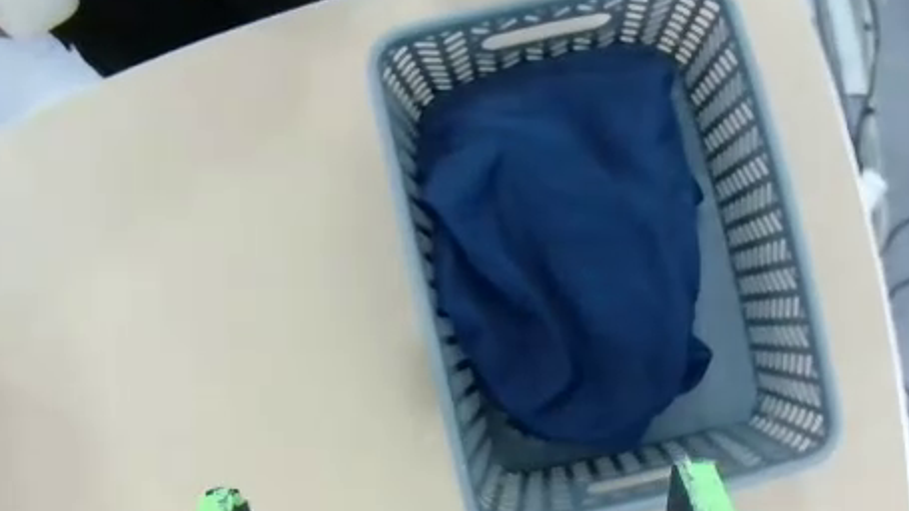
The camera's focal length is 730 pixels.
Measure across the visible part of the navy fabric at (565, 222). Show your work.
Real size ≈ 27.3 cm
Edge pixels: (543, 63), (598, 450)
Size in pixels = √((598 - 543)² + (450 - 63)²) = 391 px
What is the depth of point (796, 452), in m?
0.403
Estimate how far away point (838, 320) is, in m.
0.511
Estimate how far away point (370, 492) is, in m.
0.533
